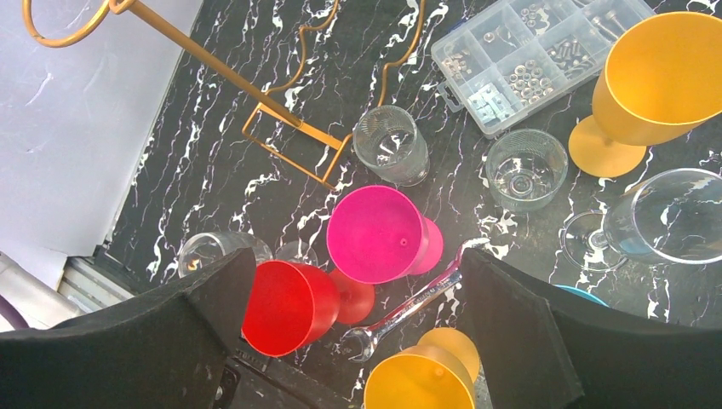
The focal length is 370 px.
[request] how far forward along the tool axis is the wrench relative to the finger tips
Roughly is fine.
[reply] 9 cm
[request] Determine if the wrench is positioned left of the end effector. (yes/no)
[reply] No
